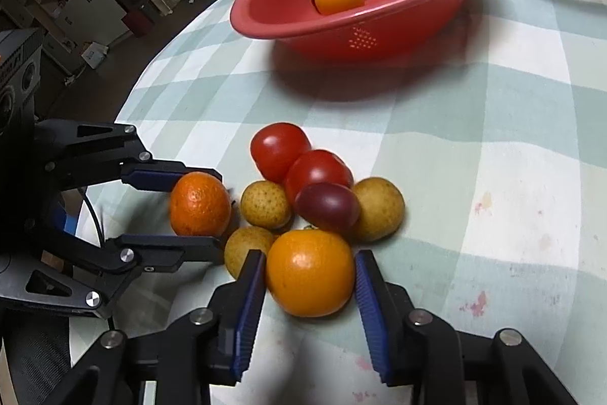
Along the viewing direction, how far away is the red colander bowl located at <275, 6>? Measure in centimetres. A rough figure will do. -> 23 centimetres
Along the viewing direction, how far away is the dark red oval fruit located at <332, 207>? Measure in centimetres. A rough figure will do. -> 11 centimetres
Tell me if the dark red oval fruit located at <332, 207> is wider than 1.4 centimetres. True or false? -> true
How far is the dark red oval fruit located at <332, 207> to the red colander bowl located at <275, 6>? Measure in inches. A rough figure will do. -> 8 inches
